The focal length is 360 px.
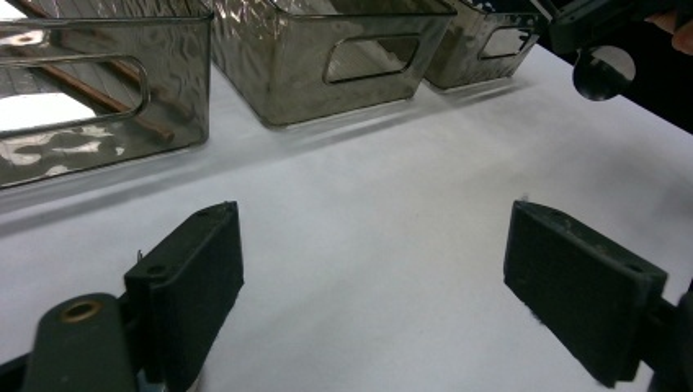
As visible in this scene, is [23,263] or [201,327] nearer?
[201,327]

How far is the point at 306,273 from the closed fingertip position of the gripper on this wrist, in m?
0.07

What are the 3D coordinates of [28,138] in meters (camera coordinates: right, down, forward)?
(-0.132, -0.024, 0.146)

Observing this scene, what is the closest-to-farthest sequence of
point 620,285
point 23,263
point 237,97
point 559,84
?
point 620,285, point 23,263, point 237,97, point 559,84

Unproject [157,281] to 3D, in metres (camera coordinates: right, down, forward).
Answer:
(-0.033, 0.015, 0.062)

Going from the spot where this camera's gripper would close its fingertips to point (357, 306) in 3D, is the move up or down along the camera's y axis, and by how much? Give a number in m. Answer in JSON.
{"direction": "down", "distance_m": 0.045}

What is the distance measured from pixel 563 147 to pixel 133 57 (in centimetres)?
35.3

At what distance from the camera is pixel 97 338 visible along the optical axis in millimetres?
54

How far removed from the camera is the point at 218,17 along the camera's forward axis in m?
0.24

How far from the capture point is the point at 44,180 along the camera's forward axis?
167 mm

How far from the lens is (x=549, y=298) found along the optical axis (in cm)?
8.1

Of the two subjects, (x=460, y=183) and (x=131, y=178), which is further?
(x=460, y=183)

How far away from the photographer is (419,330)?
0.17 m

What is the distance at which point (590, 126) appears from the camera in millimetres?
390

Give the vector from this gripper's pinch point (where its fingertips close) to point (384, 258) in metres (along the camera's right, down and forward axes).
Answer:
(0.011, 0.026, 0.078)

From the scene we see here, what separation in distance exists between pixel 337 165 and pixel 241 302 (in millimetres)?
109

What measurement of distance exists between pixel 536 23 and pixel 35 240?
428 mm

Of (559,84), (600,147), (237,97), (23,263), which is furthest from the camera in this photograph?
(559,84)

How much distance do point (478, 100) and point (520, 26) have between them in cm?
7.8

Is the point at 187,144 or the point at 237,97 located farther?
the point at 237,97

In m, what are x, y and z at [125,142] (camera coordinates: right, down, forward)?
(-0.110, -0.027, 0.175)

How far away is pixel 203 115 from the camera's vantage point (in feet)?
0.64

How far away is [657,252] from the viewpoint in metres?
0.27

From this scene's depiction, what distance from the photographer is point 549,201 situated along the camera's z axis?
0.27m

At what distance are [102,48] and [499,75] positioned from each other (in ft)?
1.23

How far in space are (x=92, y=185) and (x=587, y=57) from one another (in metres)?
0.36

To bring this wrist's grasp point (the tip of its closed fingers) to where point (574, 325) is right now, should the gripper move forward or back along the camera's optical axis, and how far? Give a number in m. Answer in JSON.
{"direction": "back", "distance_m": 0.039}
